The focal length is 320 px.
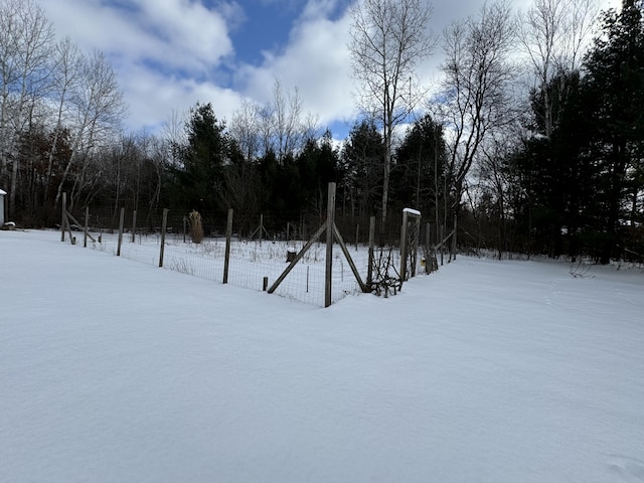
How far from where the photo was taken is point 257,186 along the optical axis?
903 inches

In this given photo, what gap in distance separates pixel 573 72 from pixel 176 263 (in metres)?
20.8

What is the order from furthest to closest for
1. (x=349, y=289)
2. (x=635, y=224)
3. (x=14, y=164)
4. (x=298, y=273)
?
(x=14, y=164) → (x=635, y=224) → (x=298, y=273) → (x=349, y=289)

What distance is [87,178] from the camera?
28047 millimetres

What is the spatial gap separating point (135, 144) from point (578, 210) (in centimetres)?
3832

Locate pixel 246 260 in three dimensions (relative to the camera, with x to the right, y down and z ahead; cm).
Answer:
(-252, 62, 1072)

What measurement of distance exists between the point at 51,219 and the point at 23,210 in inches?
80.4

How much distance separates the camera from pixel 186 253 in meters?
12.1

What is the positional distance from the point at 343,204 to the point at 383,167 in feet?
32.4

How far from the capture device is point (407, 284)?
6.75m

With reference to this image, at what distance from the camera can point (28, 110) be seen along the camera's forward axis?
73.6 feet

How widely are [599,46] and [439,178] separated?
9708mm

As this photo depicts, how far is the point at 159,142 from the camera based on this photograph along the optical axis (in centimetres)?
3512

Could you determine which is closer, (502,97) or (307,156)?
(502,97)

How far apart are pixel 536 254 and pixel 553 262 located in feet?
6.63

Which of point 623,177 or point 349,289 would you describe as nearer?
point 349,289

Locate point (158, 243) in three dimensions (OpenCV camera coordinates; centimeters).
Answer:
(-825, 8, 1628)

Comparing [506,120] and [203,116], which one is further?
[203,116]

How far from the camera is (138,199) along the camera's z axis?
32.1 meters

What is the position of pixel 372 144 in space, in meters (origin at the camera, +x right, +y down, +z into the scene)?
(3.52, -6.72, 22.34)

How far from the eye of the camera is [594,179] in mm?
13820

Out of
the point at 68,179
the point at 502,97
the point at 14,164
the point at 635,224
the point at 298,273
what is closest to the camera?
the point at 298,273

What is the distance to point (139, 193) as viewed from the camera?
32.2 meters
